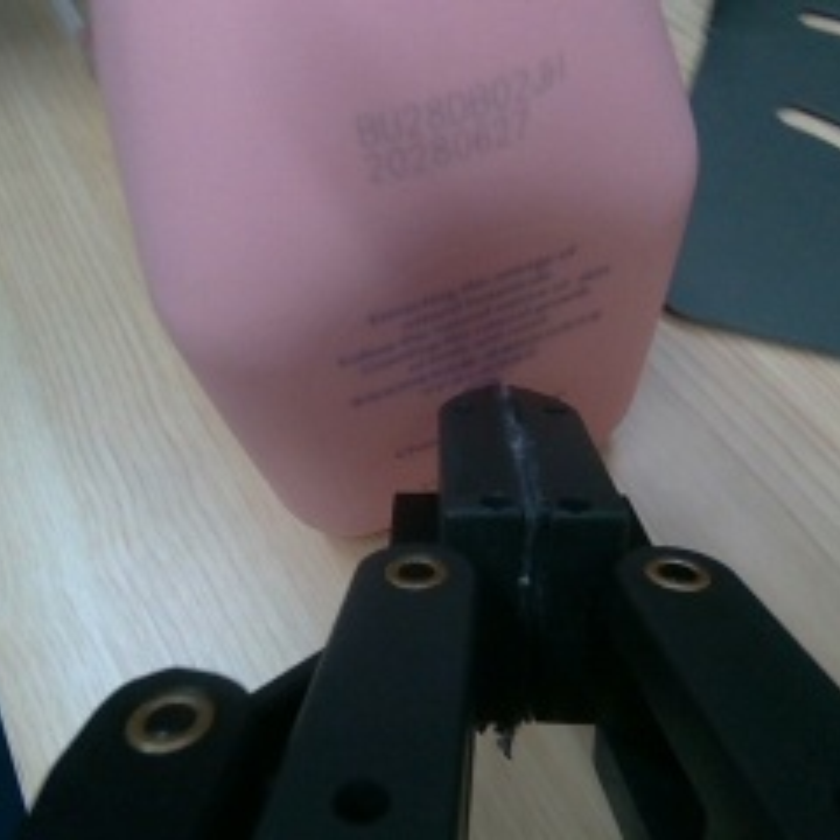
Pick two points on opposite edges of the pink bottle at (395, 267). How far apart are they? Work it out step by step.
Real span ≈ 5.9 cm
Edge pixels: (145, 267), (670, 267)
Span in the image = 670 - 145 = 525 px
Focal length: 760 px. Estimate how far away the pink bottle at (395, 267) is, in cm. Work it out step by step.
Depth = focal length × real span / span in the image = 760 × 5.9 / 525 = 8.5 cm
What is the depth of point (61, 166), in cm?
20.3
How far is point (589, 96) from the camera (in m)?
0.074
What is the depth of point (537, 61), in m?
0.071
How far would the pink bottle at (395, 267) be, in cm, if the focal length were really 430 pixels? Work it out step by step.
Depth = focal length × real span / span in the image = 430 × 5.9 / 525 = 4.8 cm
